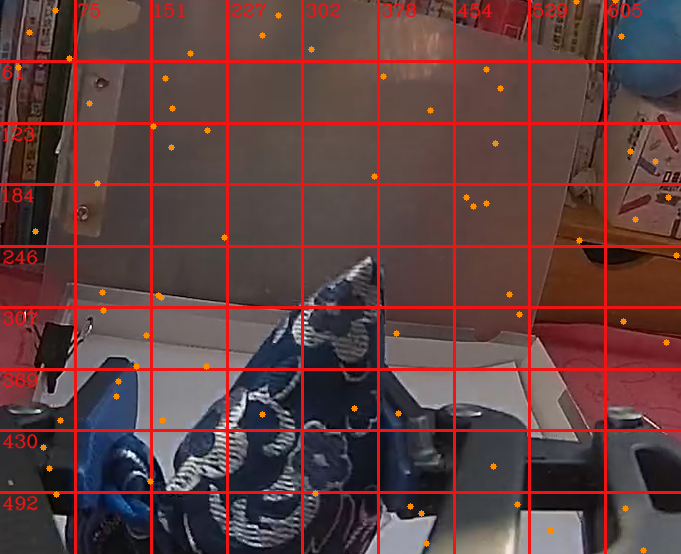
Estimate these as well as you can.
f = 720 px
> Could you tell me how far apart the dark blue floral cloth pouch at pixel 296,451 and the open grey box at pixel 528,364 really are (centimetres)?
36.7 centimetres
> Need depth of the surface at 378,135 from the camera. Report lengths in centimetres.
42.3 centimetres
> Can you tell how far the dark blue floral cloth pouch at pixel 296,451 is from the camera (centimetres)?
11.6 centimetres
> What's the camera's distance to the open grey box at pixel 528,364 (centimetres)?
45.9 centimetres
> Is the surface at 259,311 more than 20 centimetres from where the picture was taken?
Yep
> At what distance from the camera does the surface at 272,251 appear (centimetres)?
42.9 centimetres
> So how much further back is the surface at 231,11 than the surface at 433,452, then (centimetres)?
27.1 centimetres
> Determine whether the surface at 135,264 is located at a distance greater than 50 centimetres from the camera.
Nope
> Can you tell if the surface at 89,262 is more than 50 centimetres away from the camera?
Nope
